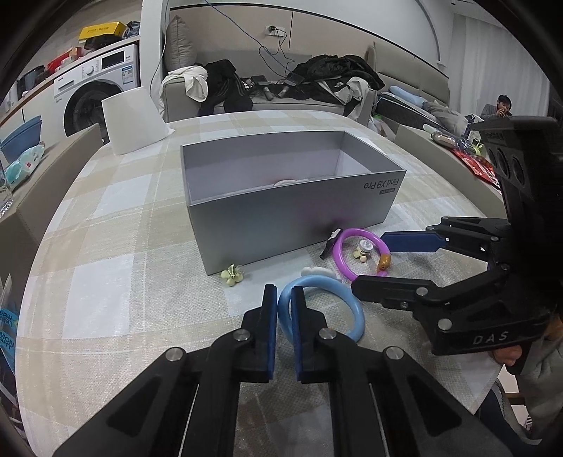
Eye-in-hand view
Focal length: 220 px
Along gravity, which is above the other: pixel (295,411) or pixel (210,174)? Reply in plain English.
Pixel (210,174) is higher.
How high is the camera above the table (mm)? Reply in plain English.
The camera is at 131 millimeters.
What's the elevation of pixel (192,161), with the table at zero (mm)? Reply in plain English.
Its height is 46 millimeters.
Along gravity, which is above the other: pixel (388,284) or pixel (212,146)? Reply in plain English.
Pixel (212,146) is higher.
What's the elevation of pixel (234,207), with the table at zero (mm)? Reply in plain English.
Its height is 55 millimeters.
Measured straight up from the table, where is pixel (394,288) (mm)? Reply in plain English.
It's 36 millimeters up.
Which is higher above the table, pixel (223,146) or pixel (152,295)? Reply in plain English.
It's pixel (223,146).
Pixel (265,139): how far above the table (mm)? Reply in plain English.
Its height is 56 millimeters.
